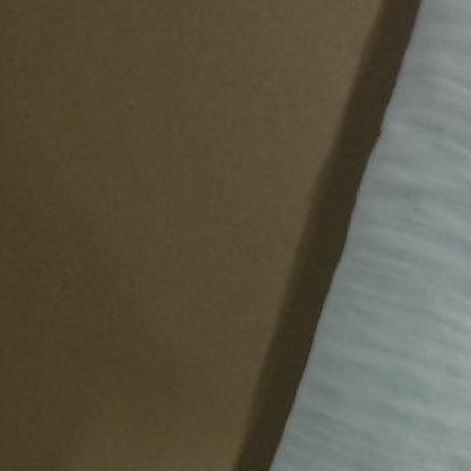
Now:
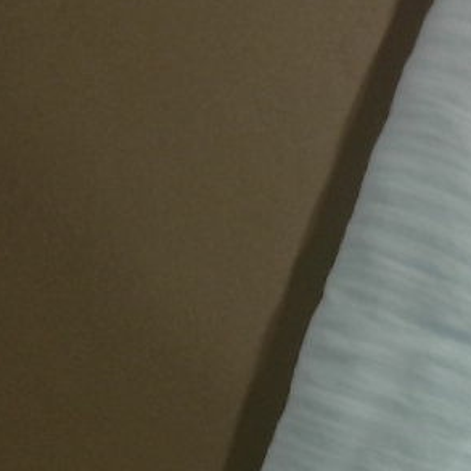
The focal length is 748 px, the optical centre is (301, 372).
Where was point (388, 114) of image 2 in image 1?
out of view
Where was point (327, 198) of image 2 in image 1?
[385, 15]
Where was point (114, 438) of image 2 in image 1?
[159, 276]
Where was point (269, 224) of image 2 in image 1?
[323, 41]
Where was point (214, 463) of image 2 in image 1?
[267, 308]
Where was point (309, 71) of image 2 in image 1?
out of view
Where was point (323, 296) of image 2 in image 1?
[383, 123]
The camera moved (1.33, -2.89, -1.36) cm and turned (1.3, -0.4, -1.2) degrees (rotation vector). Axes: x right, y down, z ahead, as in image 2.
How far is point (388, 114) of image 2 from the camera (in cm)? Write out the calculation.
Match in image 1: out of view, so can't triangulate
Estimated depth ≈ 16.4 cm
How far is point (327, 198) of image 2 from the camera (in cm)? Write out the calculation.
Match in image 1: (385, 15)
Lens distortion: small
Without the rotation = (385, 15) rotated by (-1.3, 0.4, 1.2) degrees = (397, 37)
Shift in y = 37 - 198 = -161 px
Pixels from centre = 37 - 372 = -335 px
Depth = (focal length * move down - pixels from centre * move ahead) / shift = (748 * (-2.89) - (-335) * (-1.36)) / (-161) = (-2161.72 - 455.6) / (-161) = -2617.32 / (-161) = 16.3 cm
